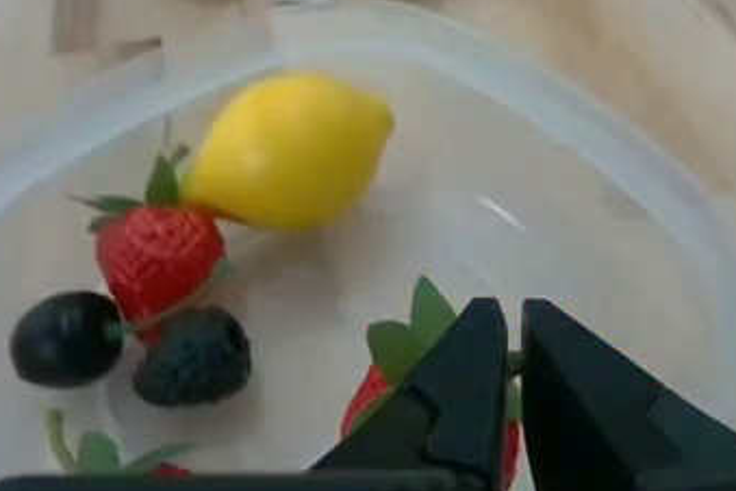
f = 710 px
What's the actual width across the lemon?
4.9 centimeters wide.
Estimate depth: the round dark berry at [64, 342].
Somewhere near 17.2 centimeters.
